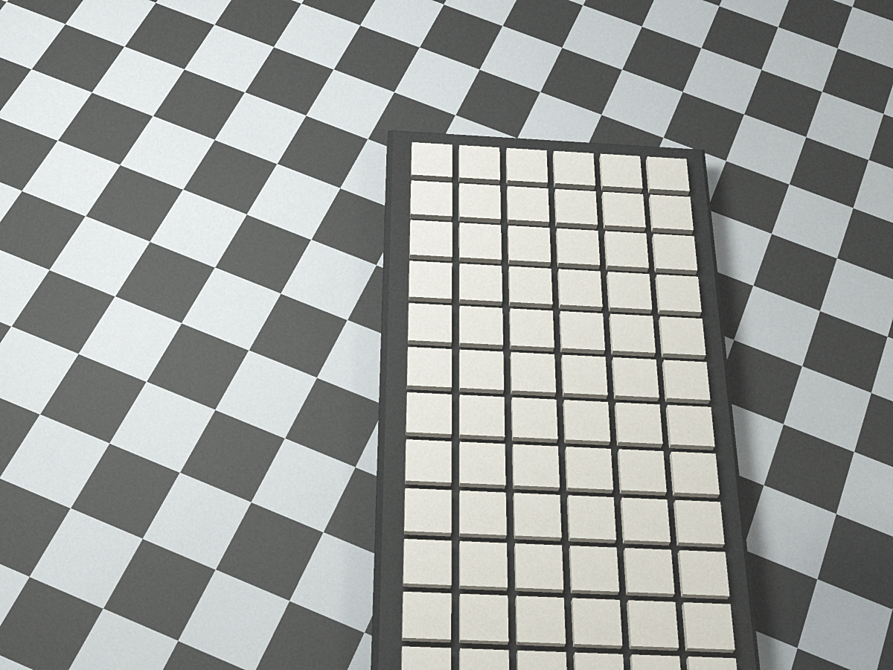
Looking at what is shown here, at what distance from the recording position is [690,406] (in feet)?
1.820

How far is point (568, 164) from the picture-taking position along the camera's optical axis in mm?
608

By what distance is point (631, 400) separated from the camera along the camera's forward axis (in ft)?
1.828

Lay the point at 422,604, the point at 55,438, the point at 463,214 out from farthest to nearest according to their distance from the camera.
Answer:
the point at 463,214
the point at 55,438
the point at 422,604

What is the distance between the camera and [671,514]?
1.754 feet

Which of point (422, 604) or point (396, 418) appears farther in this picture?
point (396, 418)

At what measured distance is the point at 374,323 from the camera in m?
0.581

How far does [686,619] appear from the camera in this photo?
51.1cm

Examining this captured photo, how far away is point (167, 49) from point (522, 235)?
0.579 feet

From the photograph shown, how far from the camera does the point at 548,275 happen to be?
579 mm

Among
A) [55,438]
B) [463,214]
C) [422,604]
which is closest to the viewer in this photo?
[422,604]

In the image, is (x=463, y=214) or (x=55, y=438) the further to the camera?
(x=463, y=214)

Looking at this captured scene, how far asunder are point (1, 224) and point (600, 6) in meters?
0.277

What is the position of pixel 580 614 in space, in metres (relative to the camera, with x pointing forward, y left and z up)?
(0.509, -0.045, -0.093)

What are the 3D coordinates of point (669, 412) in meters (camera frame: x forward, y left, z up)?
(0.553, -0.081, -0.028)

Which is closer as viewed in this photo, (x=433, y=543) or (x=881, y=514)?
(x=433, y=543)

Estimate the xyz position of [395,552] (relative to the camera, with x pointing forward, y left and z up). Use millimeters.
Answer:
(518, 17, -74)

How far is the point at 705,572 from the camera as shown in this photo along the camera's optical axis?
52.1cm

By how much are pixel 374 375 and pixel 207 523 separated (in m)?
0.085

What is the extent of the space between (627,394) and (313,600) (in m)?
0.136

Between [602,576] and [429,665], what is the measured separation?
6.8 cm

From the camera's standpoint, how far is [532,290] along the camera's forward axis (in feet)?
1.886
